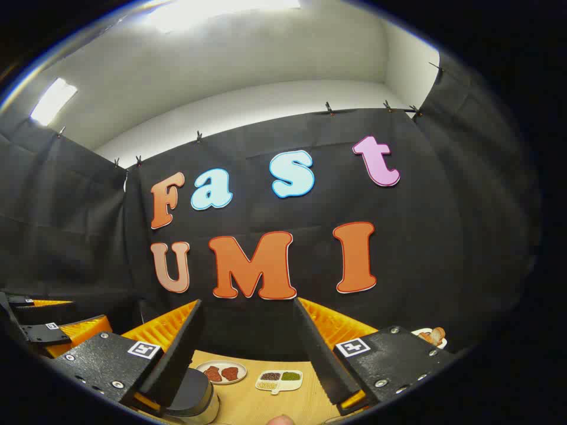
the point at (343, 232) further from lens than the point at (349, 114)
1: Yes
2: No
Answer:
2
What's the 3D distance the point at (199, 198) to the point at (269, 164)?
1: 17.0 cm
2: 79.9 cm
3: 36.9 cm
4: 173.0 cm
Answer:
3
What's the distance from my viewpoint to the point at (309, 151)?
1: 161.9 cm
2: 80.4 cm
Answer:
2
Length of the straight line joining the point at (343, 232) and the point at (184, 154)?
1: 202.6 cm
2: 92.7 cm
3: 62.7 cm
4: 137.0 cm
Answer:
2
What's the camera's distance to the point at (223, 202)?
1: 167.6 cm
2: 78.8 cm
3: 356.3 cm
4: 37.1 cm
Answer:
2
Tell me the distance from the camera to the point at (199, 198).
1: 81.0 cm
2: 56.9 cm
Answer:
1
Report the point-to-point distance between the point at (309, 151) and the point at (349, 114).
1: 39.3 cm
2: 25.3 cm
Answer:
1
